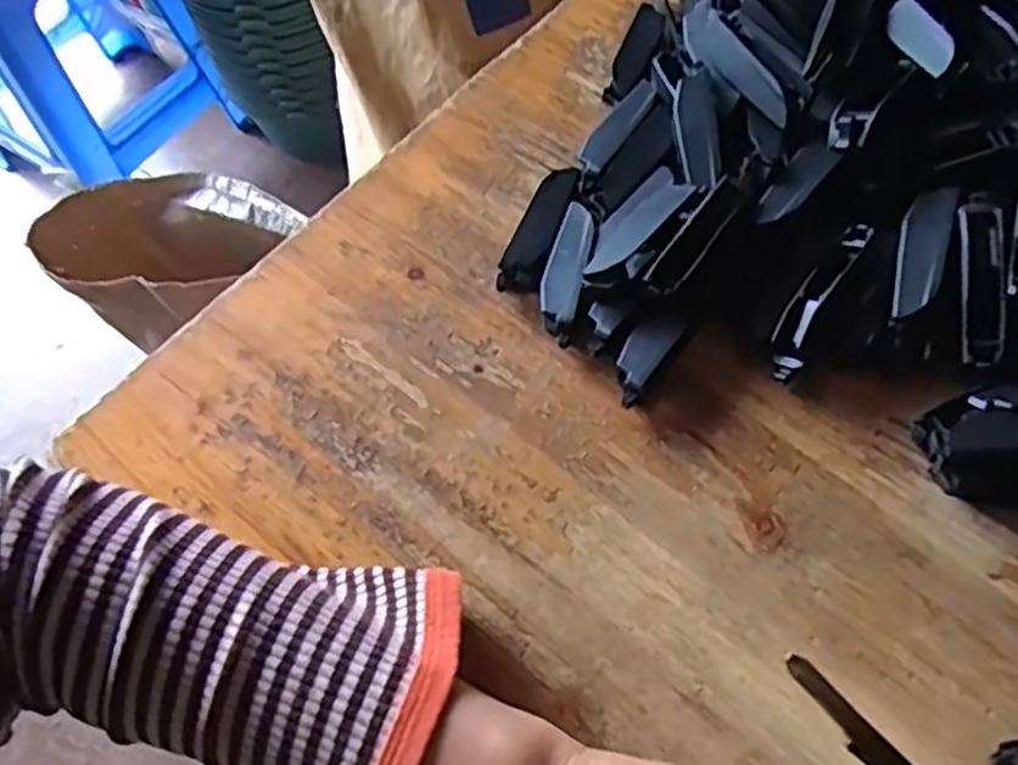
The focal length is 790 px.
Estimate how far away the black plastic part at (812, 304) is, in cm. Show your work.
Opposite edges: (858, 222), (773, 378)
Real size ≈ 7.7 cm
Size in pixels = sqrt((858 - 773)^2 + (378 - 222)^2) = 178 px
Depth = focal length * real size / size in pixels = 790 * 7.7 / 178 = 34.2 cm
